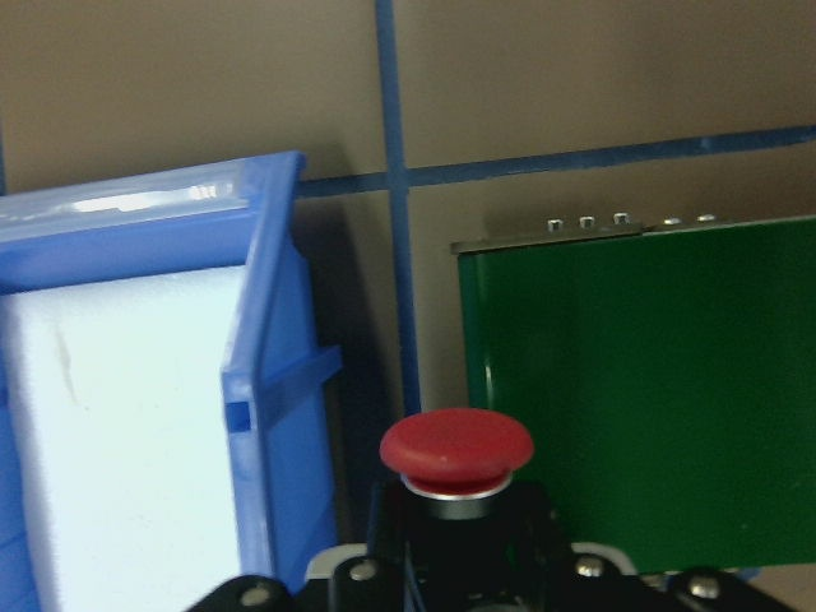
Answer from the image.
- Is the red button's width bigger than 80 mm? (yes/no)
- no
- I'm trying to tell which is farther from the camera, the blue bin or the white foam. Use a full sentence.
- Of the blue bin and the white foam, the camera is farther from the white foam.
- What distance is there between the white foam at pixel (115, 362) and the blue bin at pixel (213, 216)? No need to be exact. Use a full sentence.
- The white foam at pixel (115, 362) and the blue bin at pixel (213, 216) sit about 118 mm from each other.
